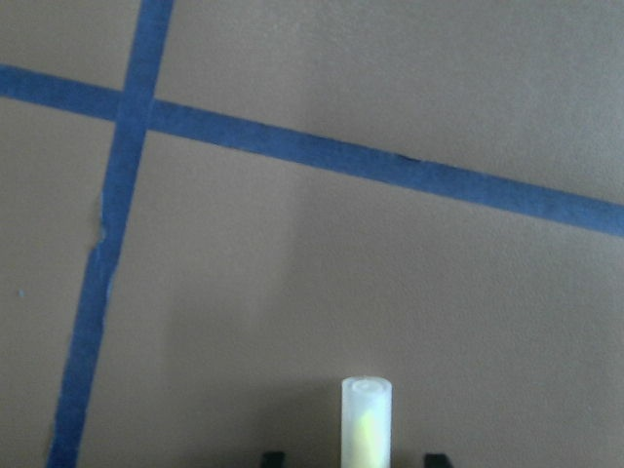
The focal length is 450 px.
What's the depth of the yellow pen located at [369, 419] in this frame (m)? 0.144 metres
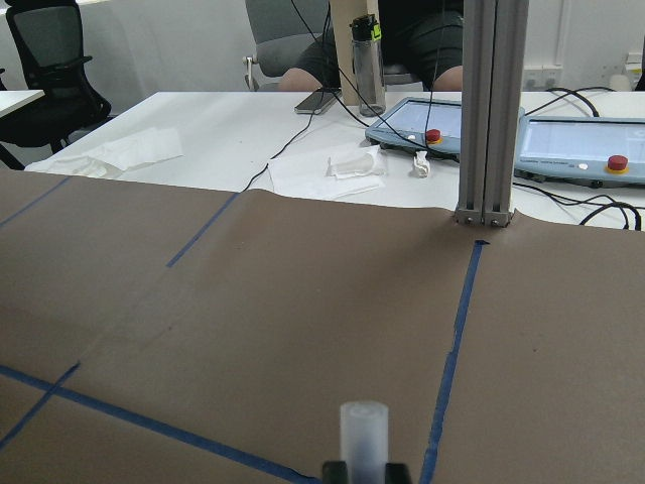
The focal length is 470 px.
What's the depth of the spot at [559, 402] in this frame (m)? 0.410 metres
